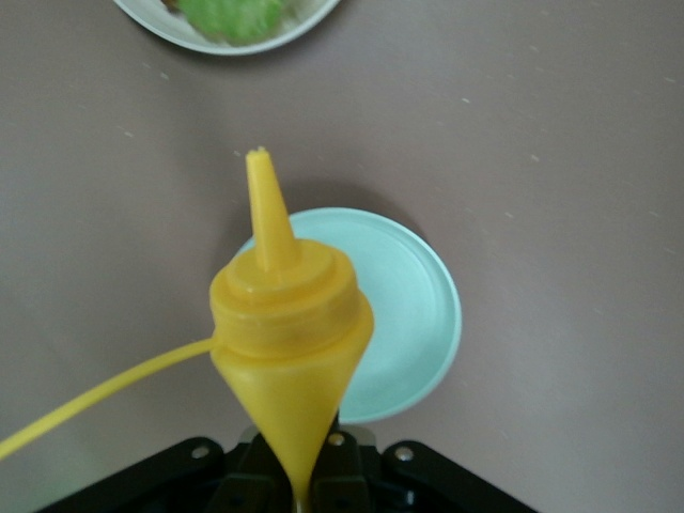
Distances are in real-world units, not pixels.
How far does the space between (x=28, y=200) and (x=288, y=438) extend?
36.4 cm

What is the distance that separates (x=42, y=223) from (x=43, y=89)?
11.1 centimetres

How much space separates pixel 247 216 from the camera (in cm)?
34.2

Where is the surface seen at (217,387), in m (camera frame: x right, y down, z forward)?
(-0.125, 0.126, 0.403)

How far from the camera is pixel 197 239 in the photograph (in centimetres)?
35.1

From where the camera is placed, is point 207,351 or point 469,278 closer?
point 469,278

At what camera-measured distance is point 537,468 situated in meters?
0.42

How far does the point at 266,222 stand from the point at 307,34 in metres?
0.24

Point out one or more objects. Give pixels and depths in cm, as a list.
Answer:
- beige plate (160, 29): 27.6 cm
- yellow squeeze bottle (285, 310): 9.6 cm
- mint-green plate (410, 310): 35.6 cm

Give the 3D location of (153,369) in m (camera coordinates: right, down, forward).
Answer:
(-0.184, 0.107, 0.396)

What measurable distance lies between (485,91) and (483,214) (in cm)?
9.2

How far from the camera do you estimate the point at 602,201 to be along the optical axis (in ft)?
1.06

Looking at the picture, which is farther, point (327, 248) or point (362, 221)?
point (362, 221)

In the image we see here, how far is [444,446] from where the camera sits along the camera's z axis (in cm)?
41.4

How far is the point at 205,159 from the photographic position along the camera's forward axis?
12.91 inches

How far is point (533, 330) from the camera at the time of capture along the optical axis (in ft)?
1.20

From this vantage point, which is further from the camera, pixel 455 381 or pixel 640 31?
pixel 455 381

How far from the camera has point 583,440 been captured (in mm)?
403
